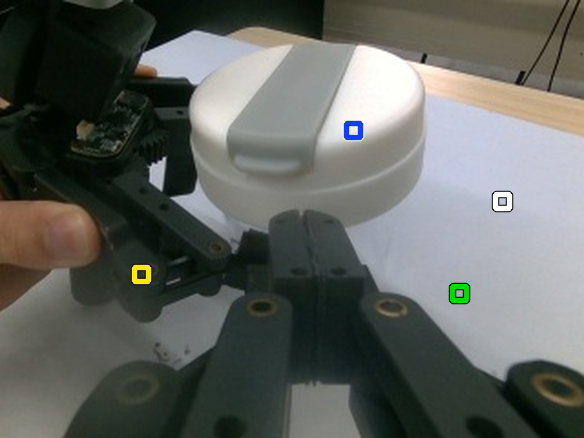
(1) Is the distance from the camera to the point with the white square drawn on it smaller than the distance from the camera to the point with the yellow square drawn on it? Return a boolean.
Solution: false
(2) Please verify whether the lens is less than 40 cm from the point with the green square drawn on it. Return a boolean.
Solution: true
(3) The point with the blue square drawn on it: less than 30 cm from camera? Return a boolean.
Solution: true
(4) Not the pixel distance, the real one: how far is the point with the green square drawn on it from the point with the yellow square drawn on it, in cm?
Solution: 16.2 cm
